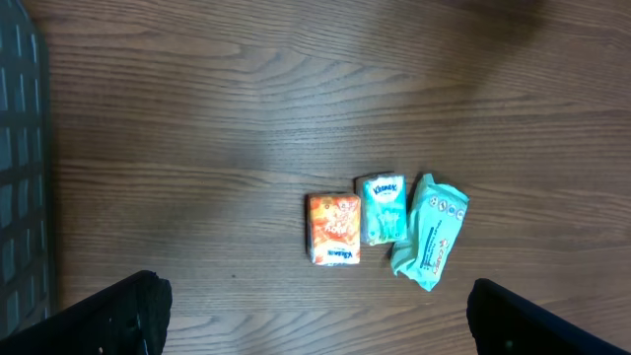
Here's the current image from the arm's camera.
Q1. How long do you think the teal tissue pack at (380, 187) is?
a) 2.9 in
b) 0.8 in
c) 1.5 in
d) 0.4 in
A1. a

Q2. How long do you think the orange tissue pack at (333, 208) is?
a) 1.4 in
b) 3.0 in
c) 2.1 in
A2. b

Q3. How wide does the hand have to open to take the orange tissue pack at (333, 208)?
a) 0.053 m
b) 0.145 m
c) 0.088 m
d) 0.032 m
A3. a

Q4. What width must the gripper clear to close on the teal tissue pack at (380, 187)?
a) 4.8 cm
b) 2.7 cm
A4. a

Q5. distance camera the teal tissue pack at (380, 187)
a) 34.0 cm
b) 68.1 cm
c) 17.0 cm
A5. a

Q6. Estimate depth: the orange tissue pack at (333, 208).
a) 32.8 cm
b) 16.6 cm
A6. a

